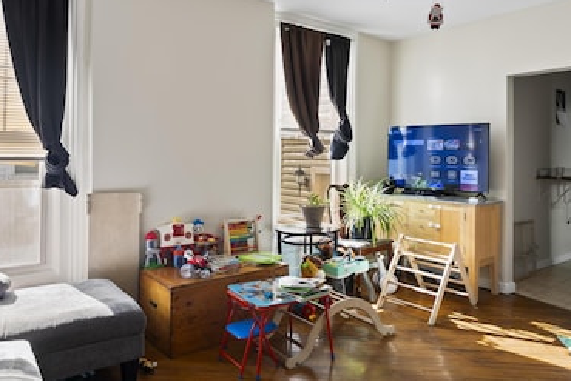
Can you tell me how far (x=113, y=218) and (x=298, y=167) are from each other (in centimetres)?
178

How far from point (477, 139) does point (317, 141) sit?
150cm

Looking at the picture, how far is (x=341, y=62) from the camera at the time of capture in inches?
173

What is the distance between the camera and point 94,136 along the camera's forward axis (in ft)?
10.2

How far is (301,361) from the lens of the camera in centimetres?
276

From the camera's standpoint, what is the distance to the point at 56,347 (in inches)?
91.8

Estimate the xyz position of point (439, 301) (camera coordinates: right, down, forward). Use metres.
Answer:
(1.17, 0.83, 3.31)

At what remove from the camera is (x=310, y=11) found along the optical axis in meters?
3.94

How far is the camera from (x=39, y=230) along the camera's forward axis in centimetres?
313

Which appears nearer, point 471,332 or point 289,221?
point 471,332

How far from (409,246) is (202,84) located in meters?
2.37

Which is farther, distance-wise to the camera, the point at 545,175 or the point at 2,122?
the point at 545,175

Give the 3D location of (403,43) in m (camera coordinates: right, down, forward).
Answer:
(1.35, -1.67, 4.77)

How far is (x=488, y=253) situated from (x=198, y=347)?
2.56 meters

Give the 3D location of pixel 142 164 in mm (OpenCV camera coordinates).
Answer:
(-1002, -203, 3291)

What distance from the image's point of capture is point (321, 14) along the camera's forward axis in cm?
401

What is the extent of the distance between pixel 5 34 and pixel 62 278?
63.0 inches

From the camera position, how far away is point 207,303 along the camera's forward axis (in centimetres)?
301

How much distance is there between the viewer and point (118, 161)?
3197mm

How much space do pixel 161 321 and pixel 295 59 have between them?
246 centimetres
